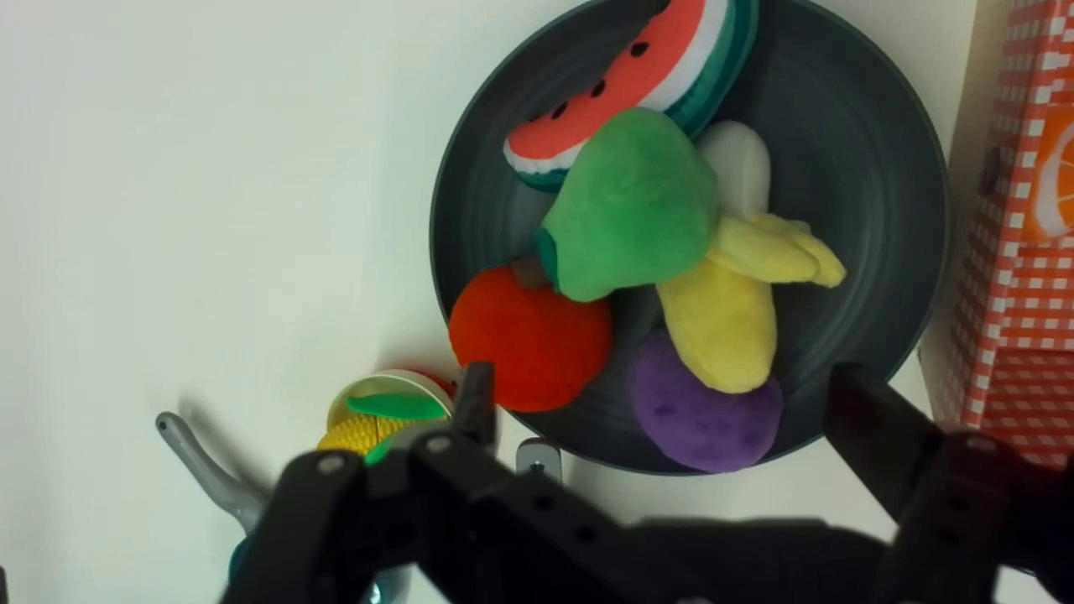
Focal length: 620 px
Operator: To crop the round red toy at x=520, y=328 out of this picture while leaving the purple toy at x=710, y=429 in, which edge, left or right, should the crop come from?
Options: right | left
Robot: left
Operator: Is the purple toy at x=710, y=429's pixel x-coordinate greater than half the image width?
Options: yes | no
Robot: yes
